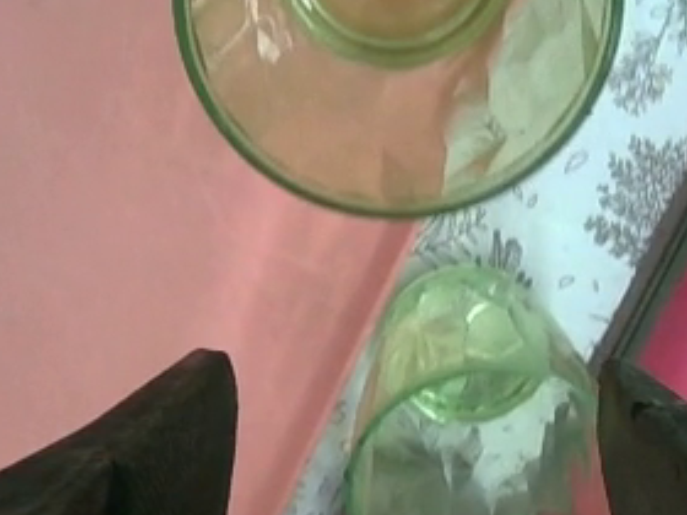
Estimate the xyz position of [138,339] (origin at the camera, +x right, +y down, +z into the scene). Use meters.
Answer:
(-0.065, 0.026, 0.313)

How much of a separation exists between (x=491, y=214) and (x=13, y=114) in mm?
144

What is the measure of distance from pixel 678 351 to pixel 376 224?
0.10m

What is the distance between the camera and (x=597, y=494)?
0.25 metres

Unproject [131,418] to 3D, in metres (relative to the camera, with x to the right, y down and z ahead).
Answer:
(-0.025, 0.019, 0.114)

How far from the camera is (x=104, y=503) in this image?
9.0cm

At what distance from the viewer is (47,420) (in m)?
0.33

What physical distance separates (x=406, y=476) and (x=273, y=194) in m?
0.09

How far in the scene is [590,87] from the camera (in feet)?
0.61

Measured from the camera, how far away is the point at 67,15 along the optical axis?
0.27 m

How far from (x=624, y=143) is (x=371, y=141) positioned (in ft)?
0.38

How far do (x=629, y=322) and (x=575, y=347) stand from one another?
0.02m

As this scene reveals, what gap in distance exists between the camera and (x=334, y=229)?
0.29 metres

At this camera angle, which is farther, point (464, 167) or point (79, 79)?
point (79, 79)

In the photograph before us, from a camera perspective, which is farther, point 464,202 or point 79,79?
point 79,79

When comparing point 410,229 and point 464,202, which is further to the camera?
point 410,229

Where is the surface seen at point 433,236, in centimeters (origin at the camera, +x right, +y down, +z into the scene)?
(2.8, -0.6, 29.4)

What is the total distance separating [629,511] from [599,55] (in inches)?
3.87

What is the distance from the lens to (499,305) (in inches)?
10.79

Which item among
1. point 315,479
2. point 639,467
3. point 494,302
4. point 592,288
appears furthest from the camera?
point 315,479

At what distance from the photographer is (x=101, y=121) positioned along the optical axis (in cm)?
28.3

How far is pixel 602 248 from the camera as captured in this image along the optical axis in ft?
0.97

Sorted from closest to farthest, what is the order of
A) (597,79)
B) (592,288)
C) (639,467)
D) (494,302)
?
(639,467)
(597,79)
(494,302)
(592,288)
